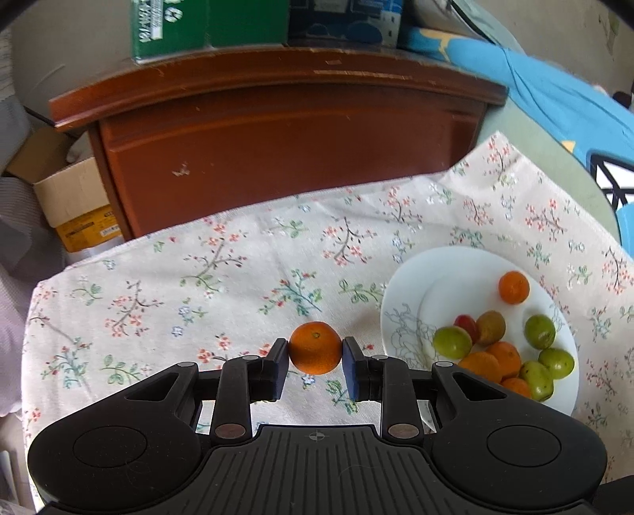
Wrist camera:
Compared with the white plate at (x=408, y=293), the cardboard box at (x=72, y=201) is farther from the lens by 4.5 cm.
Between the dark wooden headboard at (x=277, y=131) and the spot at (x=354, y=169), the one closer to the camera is the dark wooden headboard at (x=277, y=131).
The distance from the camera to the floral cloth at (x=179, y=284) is 23.0 cm.
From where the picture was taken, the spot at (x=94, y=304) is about 20.7 cm away.
